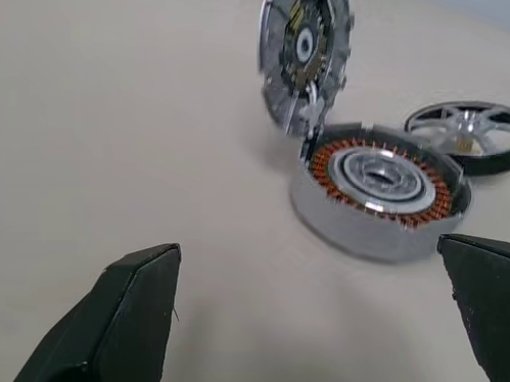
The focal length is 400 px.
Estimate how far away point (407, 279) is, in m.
0.195
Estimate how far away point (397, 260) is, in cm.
19.6
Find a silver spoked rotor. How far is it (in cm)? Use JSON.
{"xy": [306, 19], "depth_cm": 19.7}
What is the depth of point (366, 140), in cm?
24.1
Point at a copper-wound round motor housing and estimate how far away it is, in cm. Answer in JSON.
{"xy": [376, 193], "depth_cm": 20.1}
